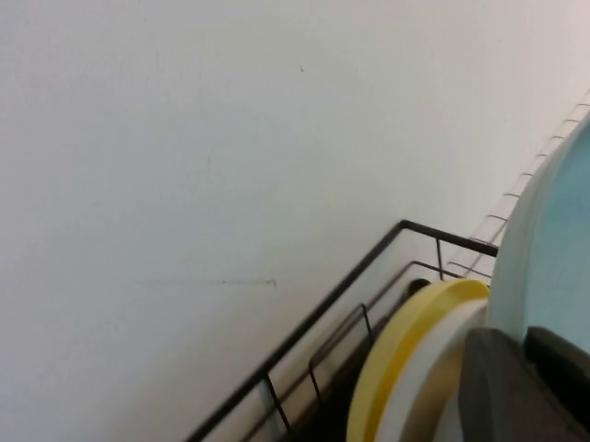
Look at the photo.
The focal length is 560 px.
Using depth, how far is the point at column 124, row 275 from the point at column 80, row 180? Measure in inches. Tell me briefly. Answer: Roughly 2.5 inches in a straight line.
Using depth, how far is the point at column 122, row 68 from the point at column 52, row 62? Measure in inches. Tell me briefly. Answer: Roughly 1.4 inches in a straight line.
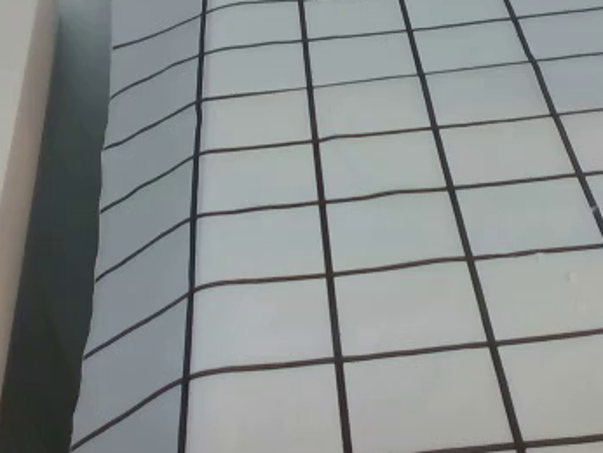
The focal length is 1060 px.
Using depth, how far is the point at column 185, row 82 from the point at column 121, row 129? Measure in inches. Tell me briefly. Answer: Roughly 1.4 inches in a straight line.
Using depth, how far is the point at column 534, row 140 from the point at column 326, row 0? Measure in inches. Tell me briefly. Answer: Roughly 6.0 inches in a straight line.
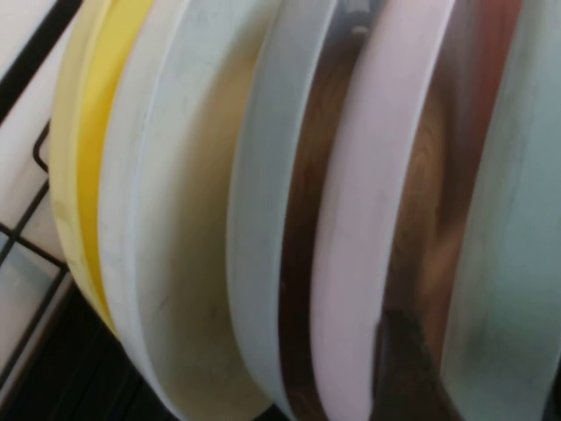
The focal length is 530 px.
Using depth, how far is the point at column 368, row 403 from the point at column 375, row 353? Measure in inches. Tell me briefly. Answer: Roughly 0.6 inches in a straight line.
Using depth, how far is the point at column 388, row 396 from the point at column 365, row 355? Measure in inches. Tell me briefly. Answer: Roughly 1.3 inches in a straight line.
